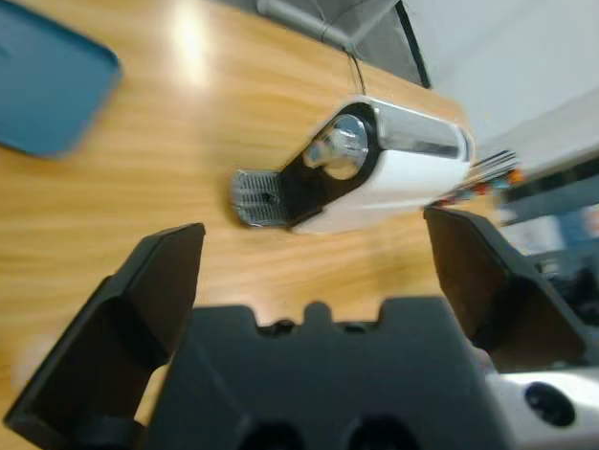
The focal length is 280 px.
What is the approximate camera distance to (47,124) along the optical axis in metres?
0.306

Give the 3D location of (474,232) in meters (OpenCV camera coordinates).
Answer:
(0.053, 0.002, 0.084)

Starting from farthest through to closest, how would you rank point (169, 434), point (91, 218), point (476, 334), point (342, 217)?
point (342, 217)
point (91, 218)
point (476, 334)
point (169, 434)

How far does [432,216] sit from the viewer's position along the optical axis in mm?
110

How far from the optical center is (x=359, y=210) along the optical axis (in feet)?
1.215

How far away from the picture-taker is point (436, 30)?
2.445 meters

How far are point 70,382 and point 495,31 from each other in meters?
2.972

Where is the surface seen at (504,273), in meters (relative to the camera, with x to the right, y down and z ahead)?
(0.052, 0.012, 0.070)

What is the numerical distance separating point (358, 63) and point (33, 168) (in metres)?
0.671

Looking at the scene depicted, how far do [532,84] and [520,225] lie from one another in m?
1.030

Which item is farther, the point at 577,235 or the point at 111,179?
the point at 577,235

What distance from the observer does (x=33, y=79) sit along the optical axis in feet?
1.026

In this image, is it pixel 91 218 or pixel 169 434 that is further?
pixel 91 218

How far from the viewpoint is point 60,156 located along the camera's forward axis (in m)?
0.306

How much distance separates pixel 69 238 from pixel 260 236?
0.214 metres

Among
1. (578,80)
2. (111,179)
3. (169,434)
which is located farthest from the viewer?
(578,80)

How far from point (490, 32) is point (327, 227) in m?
2.652

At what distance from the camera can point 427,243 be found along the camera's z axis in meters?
0.663

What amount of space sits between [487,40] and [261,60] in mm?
2500

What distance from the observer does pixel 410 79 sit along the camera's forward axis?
244.9 cm

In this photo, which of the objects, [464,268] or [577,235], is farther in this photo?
[577,235]

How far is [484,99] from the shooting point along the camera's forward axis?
2.270 metres

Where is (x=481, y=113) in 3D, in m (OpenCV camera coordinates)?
(1.462, -0.892, 2.296)
